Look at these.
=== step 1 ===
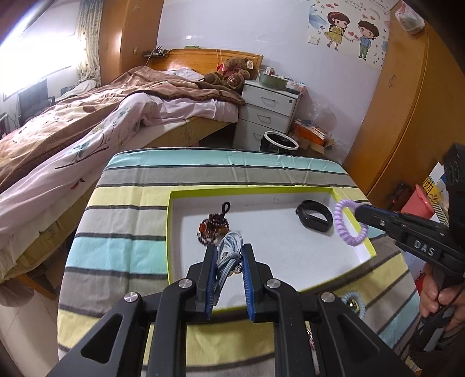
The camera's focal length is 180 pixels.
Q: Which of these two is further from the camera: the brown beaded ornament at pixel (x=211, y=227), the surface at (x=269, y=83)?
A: The surface at (x=269, y=83)
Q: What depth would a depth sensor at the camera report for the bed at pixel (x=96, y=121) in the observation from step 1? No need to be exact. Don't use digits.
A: Five hundred seventy-three millimetres
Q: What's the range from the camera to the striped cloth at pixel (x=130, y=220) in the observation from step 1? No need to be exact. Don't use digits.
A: Two hundred eleven millimetres
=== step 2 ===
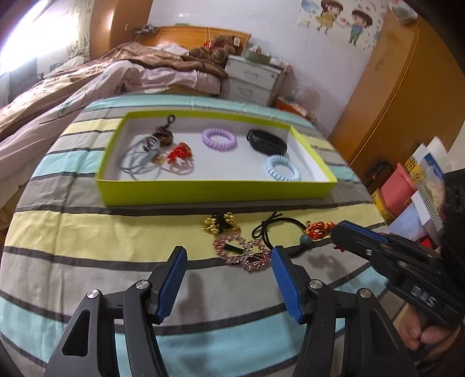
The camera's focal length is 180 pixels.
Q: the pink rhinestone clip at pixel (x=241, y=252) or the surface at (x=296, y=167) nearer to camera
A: The pink rhinestone clip at pixel (x=241, y=252)
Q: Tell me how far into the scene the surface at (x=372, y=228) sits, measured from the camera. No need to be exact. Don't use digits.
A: Two hundred twenty-eight millimetres
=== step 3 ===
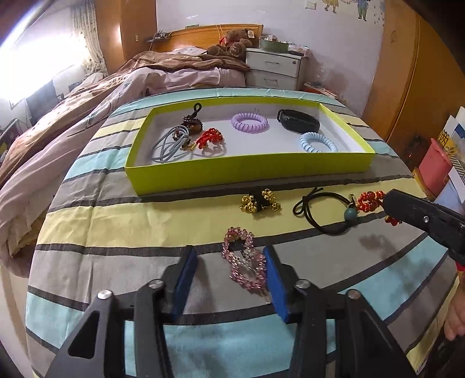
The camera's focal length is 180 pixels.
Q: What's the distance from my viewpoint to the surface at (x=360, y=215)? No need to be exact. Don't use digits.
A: One hundred forty-seven millimetres
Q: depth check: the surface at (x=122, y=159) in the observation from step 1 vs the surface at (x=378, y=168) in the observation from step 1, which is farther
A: The surface at (x=378, y=168) in the observation from step 1
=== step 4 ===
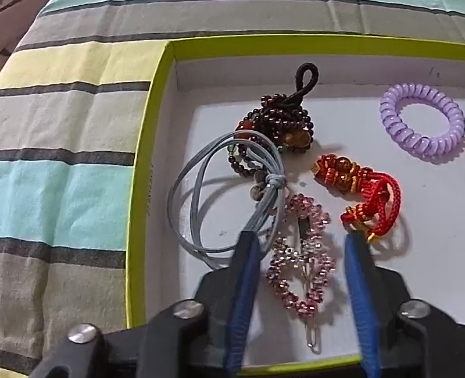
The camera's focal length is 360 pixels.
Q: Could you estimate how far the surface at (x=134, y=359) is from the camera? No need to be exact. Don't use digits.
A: Seventy-four millimetres
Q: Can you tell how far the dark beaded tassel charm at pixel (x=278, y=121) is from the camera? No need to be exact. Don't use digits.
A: One hundred fifty-four millimetres
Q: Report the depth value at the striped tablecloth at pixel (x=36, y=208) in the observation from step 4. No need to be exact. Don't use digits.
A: One hundred fifty-three millimetres
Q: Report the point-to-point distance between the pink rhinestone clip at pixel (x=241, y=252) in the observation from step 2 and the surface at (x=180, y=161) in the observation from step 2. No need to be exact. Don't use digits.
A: One hundred twenty-seven millimetres
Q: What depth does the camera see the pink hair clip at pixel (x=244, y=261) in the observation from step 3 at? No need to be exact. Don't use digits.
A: One hundred twenty-two millimetres
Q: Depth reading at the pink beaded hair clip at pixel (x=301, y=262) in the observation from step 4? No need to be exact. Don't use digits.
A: One hundred thirty-eight millimetres
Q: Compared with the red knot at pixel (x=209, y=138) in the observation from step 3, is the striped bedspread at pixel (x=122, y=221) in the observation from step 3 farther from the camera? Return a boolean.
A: False
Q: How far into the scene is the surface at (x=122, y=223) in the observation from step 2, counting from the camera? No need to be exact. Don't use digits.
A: One hundred thirty-seven millimetres
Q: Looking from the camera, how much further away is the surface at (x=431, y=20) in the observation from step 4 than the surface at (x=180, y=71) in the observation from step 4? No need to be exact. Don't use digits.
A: Fifty-four millimetres
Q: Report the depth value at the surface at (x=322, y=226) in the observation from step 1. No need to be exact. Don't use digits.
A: Two hundred forty-six millimetres
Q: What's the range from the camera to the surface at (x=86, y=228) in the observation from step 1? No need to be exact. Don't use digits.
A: One hundred eighty-four millimetres
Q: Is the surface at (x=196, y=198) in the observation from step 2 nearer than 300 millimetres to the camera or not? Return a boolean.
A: True
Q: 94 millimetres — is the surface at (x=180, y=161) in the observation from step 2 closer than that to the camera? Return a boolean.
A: False
